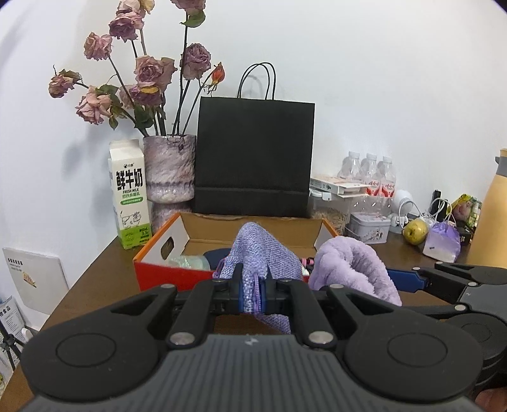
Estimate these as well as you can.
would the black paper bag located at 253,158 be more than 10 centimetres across Yes
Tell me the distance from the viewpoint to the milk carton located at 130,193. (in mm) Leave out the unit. 445
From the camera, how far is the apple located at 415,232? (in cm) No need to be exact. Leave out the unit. 52
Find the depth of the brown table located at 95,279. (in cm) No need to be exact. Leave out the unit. 35
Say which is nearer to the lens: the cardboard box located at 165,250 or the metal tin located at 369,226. cardboard box
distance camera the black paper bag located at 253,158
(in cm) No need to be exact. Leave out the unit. 50
